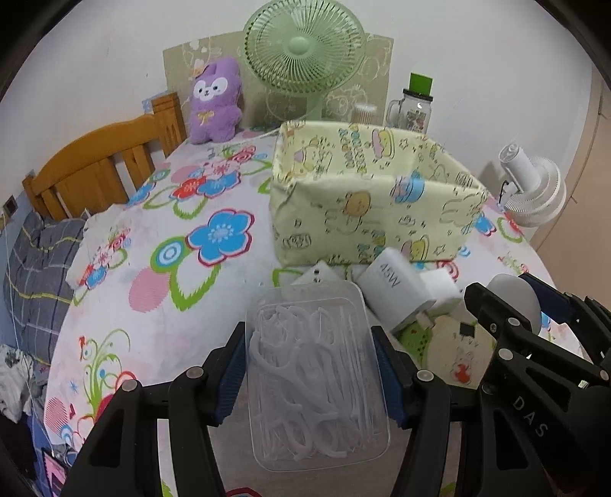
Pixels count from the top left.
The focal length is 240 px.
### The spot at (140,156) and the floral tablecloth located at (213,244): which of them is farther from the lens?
The spot at (140,156).

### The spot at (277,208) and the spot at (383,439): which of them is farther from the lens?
The spot at (277,208).

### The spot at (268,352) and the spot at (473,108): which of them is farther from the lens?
The spot at (473,108).

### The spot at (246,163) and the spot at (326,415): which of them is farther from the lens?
The spot at (246,163).

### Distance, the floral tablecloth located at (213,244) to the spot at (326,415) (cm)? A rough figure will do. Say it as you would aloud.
Twenty-two centimetres.

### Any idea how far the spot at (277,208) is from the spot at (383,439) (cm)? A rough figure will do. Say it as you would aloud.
Sixteen centimetres.

